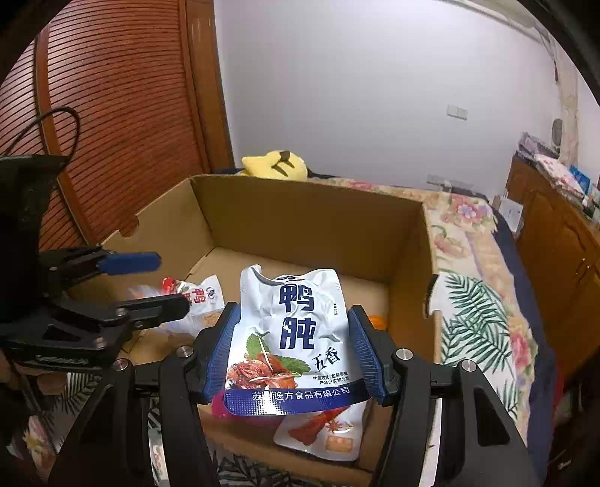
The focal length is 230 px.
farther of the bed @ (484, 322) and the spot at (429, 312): The bed @ (484, 322).
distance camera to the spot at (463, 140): 1.301 m.
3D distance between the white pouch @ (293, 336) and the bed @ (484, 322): 0.279 m.
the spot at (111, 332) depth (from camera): 0.086 m.
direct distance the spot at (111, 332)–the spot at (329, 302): 0.121 m.
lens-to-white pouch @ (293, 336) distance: 0.107 m.
